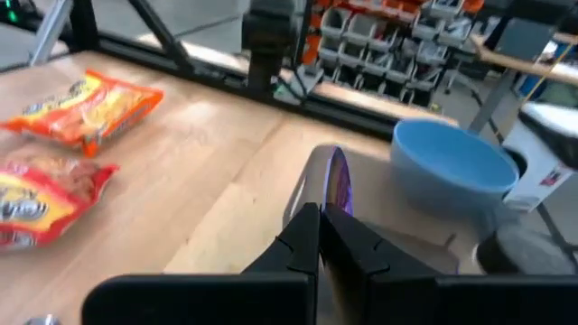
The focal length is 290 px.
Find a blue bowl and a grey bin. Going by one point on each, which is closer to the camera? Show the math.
Blue bowl: at (432, 145), depth ≈ 40.8 cm
Grey bin: at (336, 16), depth ≈ 192.9 cm
Depths: 40.8 < 192.9
Answer: blue bowl
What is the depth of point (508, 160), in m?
0.35
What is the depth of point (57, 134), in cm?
32.4
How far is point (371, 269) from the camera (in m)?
0.06
